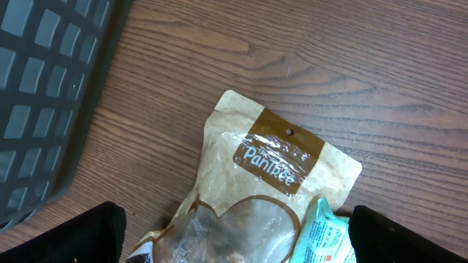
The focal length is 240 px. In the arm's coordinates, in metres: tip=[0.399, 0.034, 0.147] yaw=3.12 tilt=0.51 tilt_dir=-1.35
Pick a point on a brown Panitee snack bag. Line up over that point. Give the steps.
Brown Panitee snack bag: pixel (272, 168)
Spot straight below the gripper: (251, 173)
Gap right in the image ≈ 0.020 m
Gap up in the image ≈ 0.005 m
Image right, in the arm's axes = (cos(yaw), sin(yaw)) = (cos(3.12), sin(3.12)) = (-1.000, 0.022)
Image up, in the arm's axes = (-sin(yaw), cos(yaw)) = (-0.022, -1.000)
Move = gap right × image right + gap up × image up = 0.020 × (-1.000, 0.022) + 0.005 × (-0.022, -1.000) = (-0.020, -0.005) m
Goal = tip + move = (0.399, 0.034) + (-0.020, -0.005) = (0.379, 0.029) m
Distance to move = √((-0.020)² + (-0.005)²) = 0.021 m
Lined up before the move (within 0.02 m)? 0.021 ≥ 0.02, so no
